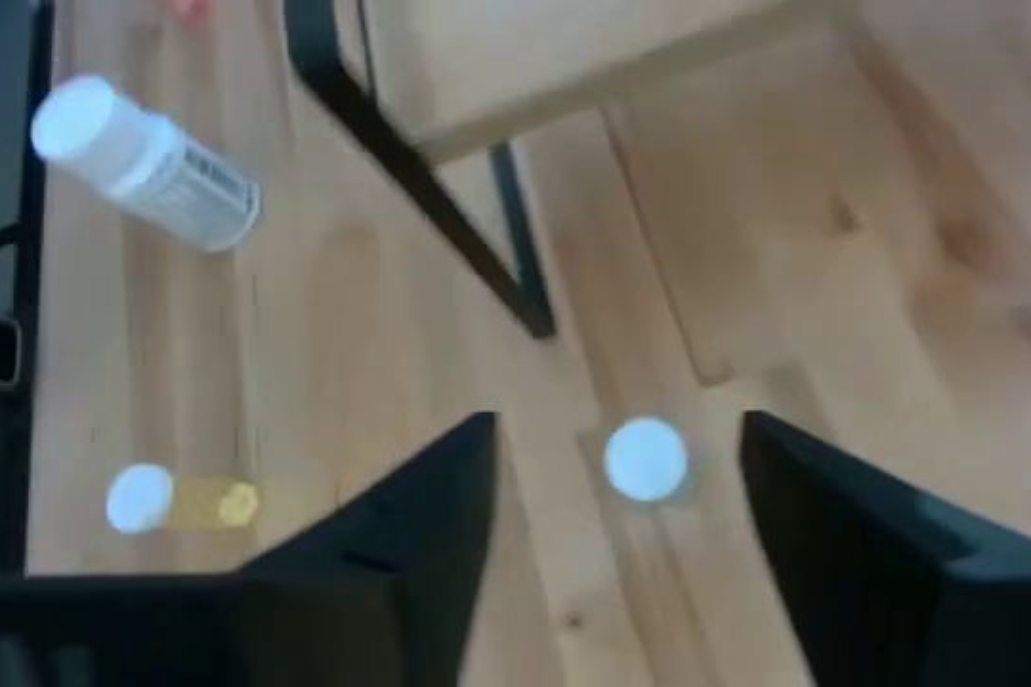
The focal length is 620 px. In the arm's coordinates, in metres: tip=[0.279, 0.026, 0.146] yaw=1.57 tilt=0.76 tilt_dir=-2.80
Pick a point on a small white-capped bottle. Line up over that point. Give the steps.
Small white-capped bottle: pixel (644, 460)
Where the gripper would land: (709, 509)
Error right in the picture ≈ -0.014 m
Error up in the picture ≈ 0.011 m
Picture right, in the arm's axes = (cos(yaw), sin(yaw)) = (cos(1.57), sin(1.57)) = (0.001, 1.000)
Picture up, in the arm's axes = (-sin(yaw), cos(yaw)) = (-1.000, 0.001)
Move = error right · picture right + error up · picture up = -0.014 · (0.001, 1.000) + 0.011 · (-1.000, 0.001) = (-0.011, -0.014) m
New position = tip + move = (0.279, 0.026) + (-0.011, -0.014) = (0.268, 0.012) m
Distance to move = √((-0.011)² + (-0.014)²) = 0.018 m
Lined up already (within 0.02 m)? 0.018 < 0.02, so yes
